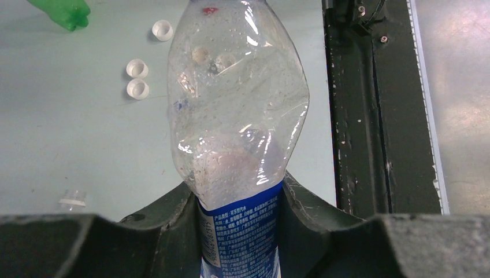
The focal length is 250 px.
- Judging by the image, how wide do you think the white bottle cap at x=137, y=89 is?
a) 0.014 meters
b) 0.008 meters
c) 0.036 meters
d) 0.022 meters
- c
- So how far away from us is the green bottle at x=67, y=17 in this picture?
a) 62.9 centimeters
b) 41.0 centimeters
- b
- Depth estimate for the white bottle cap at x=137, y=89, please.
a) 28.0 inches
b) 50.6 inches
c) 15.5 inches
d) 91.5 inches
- c
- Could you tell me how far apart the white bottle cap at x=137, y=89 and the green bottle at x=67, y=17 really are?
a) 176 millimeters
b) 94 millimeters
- a
